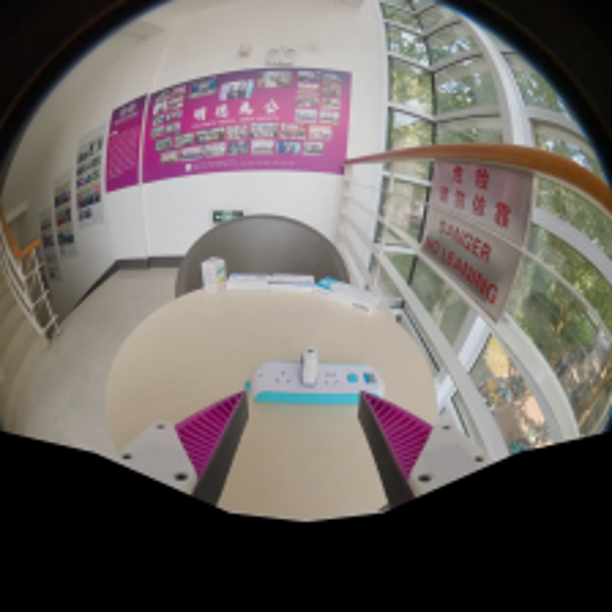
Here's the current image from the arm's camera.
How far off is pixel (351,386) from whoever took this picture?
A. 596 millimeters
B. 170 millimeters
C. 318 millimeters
C
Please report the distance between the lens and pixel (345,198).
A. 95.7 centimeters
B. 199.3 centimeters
B
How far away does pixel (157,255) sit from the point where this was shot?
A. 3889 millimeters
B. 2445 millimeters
B
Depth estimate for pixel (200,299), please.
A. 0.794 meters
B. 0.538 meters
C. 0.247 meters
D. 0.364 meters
B
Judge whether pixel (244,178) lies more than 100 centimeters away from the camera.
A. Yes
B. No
A
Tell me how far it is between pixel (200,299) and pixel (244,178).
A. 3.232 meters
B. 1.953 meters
B
